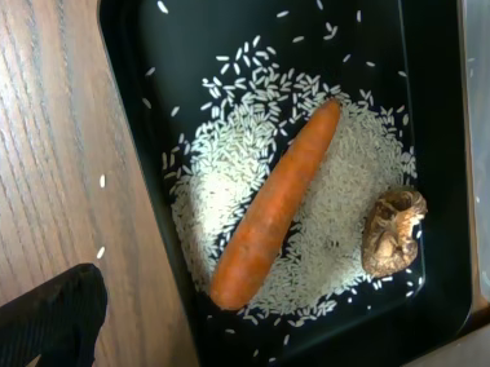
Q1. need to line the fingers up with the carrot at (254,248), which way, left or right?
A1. Should be left.

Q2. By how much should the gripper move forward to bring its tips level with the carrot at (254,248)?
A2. Roughly 11.0 cm.

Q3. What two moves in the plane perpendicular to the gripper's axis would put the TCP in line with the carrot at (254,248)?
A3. The gripper should go 2.7 cm to the left and 8.6 cm down.

